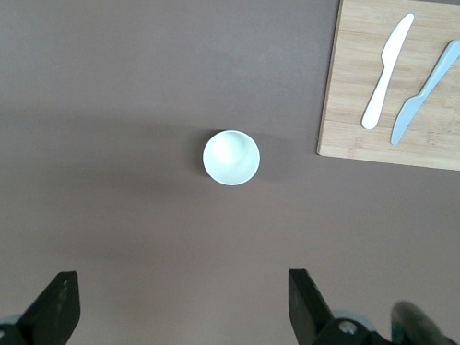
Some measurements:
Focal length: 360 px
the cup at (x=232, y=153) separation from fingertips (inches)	15.5
